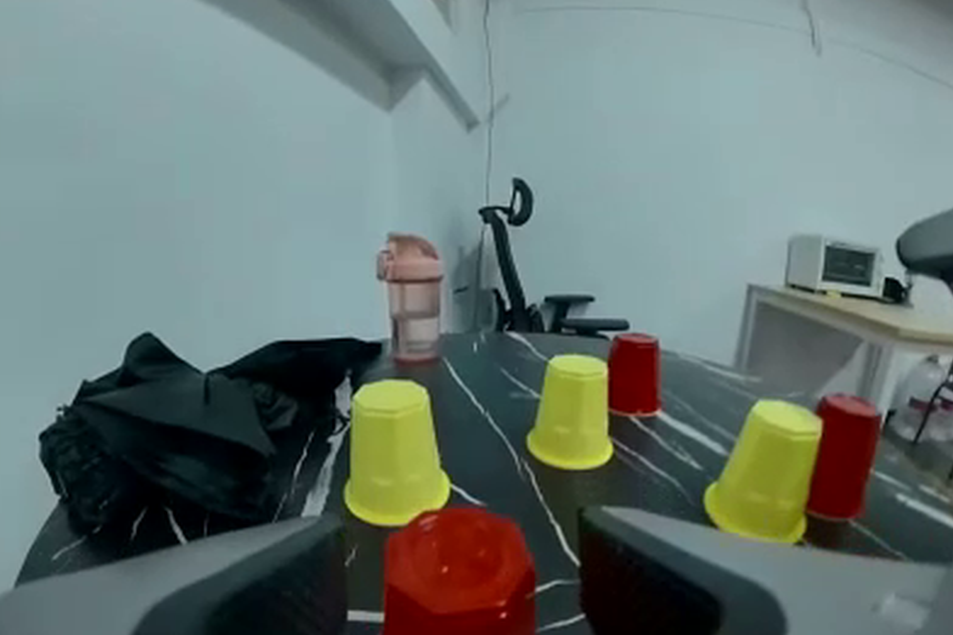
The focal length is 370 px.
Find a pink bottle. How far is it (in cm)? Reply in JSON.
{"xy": [412, 268], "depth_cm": 49.1}
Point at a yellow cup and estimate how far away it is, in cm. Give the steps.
Position in the image: (395, 480)
Edge pixels: (351, 452), (436, 452)
Span in the image = 436 - 351 = 85 px
True span ≈ 5.3 cm
Depth = focal length × true span / span in the image = 370 × 5.3 / 85 = 23.1 cm
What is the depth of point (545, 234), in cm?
172.1
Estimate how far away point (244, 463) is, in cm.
20.7
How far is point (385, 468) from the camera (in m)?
0.212
